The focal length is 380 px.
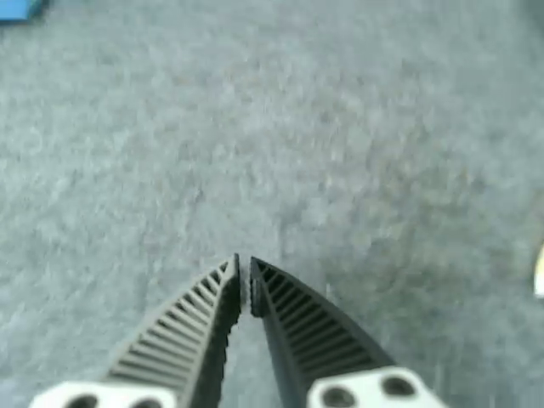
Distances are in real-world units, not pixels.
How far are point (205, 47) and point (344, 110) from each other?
11.1 centimetres

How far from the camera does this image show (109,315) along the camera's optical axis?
0.19 meters

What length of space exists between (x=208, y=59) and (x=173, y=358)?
0.23 m

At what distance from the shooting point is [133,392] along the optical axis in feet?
0.22

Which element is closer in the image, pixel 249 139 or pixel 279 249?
pixel 279 249

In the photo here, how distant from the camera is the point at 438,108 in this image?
223mm

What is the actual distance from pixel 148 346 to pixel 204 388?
1.6 cm

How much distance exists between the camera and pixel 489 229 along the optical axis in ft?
0.61

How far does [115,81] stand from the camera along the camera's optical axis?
0.869 ft

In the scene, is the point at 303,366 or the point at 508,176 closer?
the point at 303,366

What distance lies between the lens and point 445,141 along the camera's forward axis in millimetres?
212

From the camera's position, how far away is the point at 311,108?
23.4 cm

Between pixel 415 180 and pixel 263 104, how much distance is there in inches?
3.99

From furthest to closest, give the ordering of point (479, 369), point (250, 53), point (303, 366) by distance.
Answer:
point (250, 53) → point (479, 369) → point (303, 366)

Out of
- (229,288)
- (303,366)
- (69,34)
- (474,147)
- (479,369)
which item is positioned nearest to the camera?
(303,366)

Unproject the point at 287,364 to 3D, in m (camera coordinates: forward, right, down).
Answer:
(0.081, 0.004, 0.034)

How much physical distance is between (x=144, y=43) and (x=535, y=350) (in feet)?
0.96

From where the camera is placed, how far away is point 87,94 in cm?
26.2

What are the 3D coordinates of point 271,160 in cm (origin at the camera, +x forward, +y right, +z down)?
(22.1, 0.1, -2.5)

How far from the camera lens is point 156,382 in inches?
2.91

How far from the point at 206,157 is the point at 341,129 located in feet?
0.27

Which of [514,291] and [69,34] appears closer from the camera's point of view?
[514,291]

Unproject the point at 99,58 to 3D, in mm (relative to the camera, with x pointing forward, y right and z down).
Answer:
(277, -123, -104)
